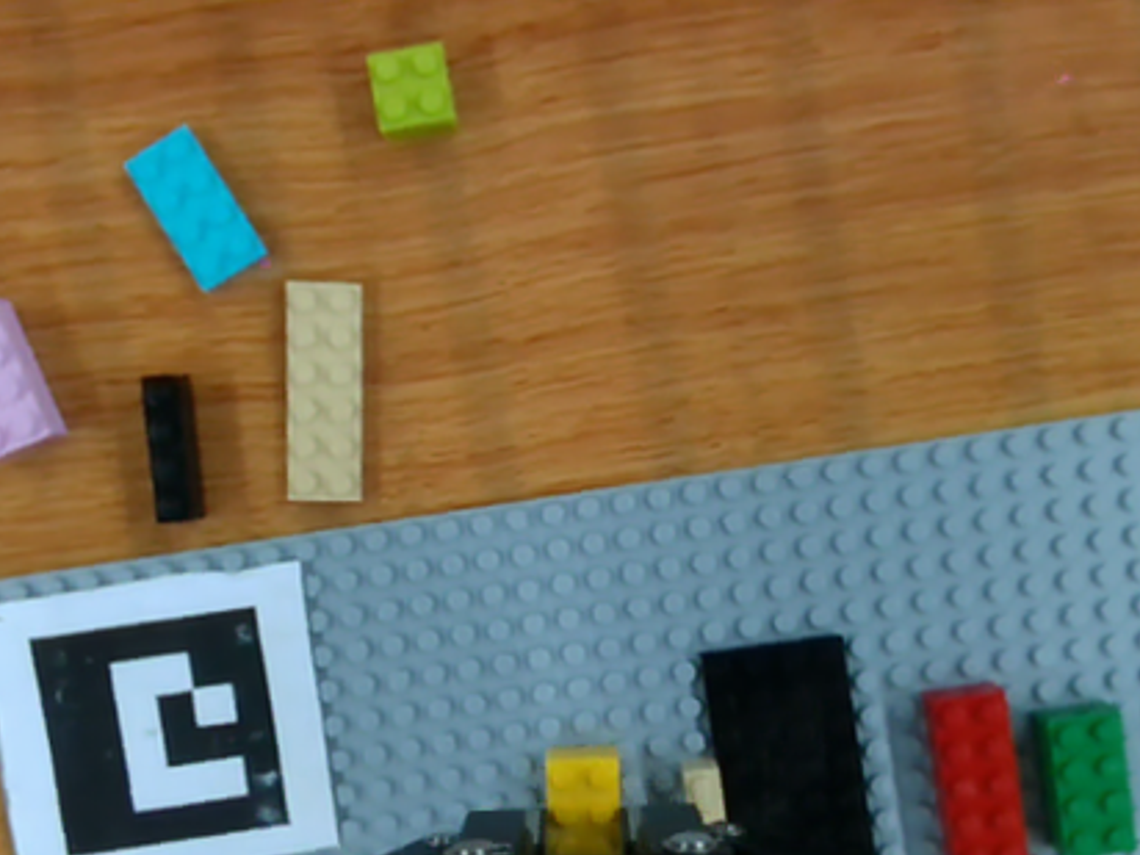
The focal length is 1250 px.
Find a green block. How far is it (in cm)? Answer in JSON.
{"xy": [1083, 751], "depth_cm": 27.3}
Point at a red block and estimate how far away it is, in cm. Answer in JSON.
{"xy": [964, 712], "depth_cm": 27.4}
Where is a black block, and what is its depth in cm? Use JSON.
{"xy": [781, 709], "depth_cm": 27.8}
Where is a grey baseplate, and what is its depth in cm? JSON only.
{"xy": [1108, 557], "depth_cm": 28.2}
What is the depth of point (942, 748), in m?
0.28
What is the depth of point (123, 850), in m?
0.29
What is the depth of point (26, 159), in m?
0.28
